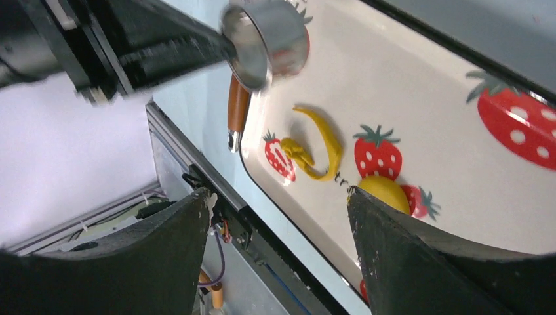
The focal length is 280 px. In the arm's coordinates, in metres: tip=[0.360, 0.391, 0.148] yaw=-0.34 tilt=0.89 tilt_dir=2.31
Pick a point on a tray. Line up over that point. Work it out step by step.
Tray: at (469, 162)
Spot straight below the gripper: (396, 128)
Error right in the image: about 0.055 m
Error up in the image: about -0.009 m
Image right, in the arm's axes = (cos(yaw), sin(yaw)) = (cos(-0.34), sin(-0.34)) = (0.943, -0.333)
Image up, in the arm's axes = (-sin(yaw), cos(yaw)) = (0.333, 0.943)
Move = error right * image right + error up * image up = 0.055 * (0.943, -0.333) + (-0.009) * (0.333, 0.943) = (0.049, -0.027) m
Goal = tip + move = (0.360, 0.391) + (0.049, -0.027) = (0.409, 0.364) m
Distance to move = sqrt(0.049^2 + (-0.027)^2) = 0.056 m
Lined up before the move (within 0.02 m)? 0.056 >= 0.02, so no
